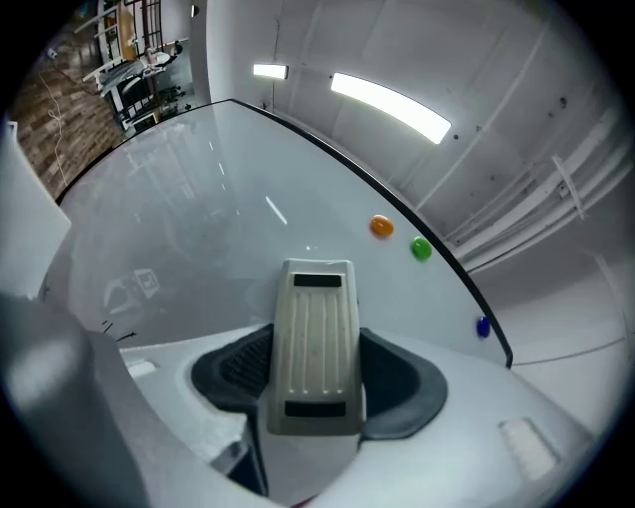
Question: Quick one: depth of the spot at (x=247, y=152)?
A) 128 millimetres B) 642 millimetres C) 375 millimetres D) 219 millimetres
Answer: D

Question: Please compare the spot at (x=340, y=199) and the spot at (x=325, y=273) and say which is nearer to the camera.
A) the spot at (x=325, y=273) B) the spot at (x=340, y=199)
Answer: A

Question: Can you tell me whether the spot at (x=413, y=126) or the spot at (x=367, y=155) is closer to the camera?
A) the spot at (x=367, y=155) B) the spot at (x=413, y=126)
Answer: B

